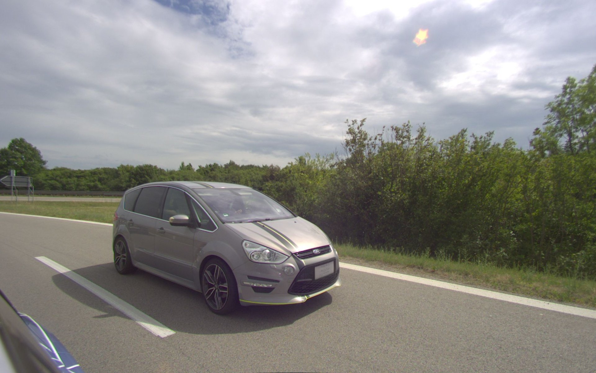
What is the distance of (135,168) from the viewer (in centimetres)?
6878

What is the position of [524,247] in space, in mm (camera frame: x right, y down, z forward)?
(7125, 1855, 9551)

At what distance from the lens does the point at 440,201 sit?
10.9 m

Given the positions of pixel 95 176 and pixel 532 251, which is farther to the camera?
pixel 95 176

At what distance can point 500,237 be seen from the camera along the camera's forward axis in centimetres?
964

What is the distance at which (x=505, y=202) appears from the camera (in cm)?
945

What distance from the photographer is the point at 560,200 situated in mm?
9160

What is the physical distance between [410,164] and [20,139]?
88.3 metres

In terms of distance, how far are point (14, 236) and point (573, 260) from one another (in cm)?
1748

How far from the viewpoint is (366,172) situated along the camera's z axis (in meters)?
12.2

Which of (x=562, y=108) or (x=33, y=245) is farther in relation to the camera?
(x=562, y=108)

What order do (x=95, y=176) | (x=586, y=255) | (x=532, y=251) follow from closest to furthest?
(x=586, y=255) < (x=532, y=251) < (x=95, y=176)

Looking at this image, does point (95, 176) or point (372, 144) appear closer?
point (372, 144)

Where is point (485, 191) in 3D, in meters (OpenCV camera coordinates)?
(5.95, 0.17, 9.59)

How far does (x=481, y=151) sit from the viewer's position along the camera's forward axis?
10228mm

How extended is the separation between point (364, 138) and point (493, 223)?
5800 millimetres

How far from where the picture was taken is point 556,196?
9.23 metres

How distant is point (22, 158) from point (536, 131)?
91640 mm

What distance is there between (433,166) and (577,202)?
14.3 feet

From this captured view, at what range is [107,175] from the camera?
230 ft

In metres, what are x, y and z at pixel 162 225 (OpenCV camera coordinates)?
(-1.95, 0.58, 4.60)

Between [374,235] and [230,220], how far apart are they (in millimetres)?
7809

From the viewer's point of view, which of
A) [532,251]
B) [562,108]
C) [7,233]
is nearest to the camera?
[532,251]
